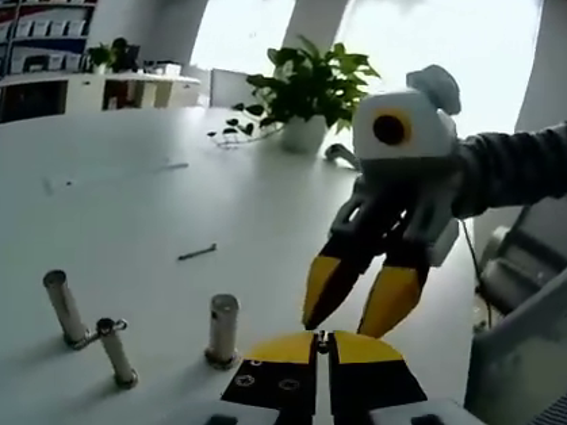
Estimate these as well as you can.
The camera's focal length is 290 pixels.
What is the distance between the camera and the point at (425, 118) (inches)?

About 6.6in.

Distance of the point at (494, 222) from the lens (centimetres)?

About 201.0cm.

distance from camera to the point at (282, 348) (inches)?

About 3.7in.

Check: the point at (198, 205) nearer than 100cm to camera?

Yes.

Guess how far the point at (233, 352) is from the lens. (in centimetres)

About 20.6cm.

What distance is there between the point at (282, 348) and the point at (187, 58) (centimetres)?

About 491.2cm.

